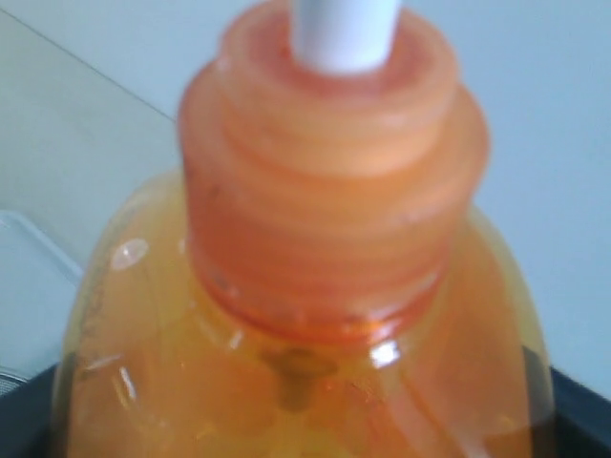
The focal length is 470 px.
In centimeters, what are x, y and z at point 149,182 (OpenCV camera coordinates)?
(-17.9, -3.1, 54.6)

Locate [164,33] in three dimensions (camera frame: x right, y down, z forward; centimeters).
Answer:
(-15.9, -20.1, 54.1)

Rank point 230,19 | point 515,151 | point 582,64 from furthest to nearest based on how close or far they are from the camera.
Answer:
point 230,19, point 515,151, point 582,64

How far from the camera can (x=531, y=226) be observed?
0.382 m

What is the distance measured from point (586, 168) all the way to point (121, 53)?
0.544 m

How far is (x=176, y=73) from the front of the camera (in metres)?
0.564

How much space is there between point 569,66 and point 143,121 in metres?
0.494

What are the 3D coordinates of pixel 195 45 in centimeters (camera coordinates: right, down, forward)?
(-11.9, -18.0, 51.8)

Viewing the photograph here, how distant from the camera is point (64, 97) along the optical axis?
0.628 meters

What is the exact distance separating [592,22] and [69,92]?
60.4 cm

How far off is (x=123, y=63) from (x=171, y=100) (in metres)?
0.090

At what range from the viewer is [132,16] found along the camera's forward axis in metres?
0.563

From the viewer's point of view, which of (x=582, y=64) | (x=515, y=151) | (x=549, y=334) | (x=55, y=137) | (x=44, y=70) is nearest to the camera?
(x=582, y=64)

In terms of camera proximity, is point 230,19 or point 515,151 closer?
point 515,151

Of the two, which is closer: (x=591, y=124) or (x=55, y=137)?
(x=591, y=124)

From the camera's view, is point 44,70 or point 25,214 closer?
point 25,214

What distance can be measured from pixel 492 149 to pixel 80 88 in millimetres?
545

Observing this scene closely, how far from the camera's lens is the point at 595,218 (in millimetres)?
349

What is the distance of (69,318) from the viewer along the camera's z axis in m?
0.405

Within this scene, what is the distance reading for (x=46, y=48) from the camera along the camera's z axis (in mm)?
705

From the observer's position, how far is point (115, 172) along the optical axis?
1.791 ft

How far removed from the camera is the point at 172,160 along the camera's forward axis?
0.575 meters

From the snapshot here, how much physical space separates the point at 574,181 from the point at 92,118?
0.544 metres
